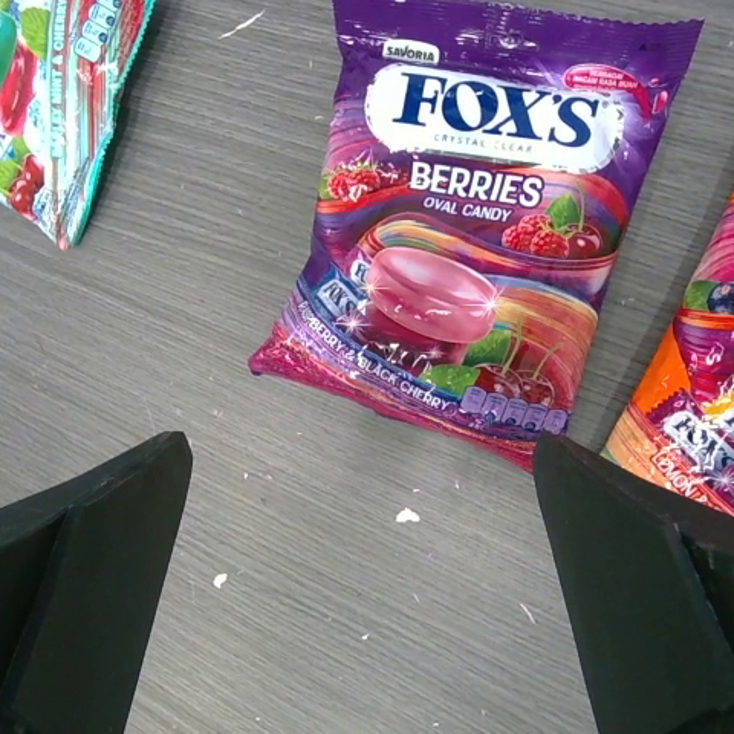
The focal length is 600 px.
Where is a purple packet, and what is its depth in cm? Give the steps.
Position in the image: (496, 129)
Edge pixels: (329, 149), (617, 246)
Size in pixels = √((617 - 329)² + (246 - 149)²) = 304 px
Physical size ≈ 12.2 cm
Distance = focal length · physical size / size in pixels = 600 · 12.2 / 304 = 24.1 cm
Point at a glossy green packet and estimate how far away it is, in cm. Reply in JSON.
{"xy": [3, 87], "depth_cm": 30.0}
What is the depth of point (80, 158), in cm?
29.7
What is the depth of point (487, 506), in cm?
25.9
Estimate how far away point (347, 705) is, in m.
0.286
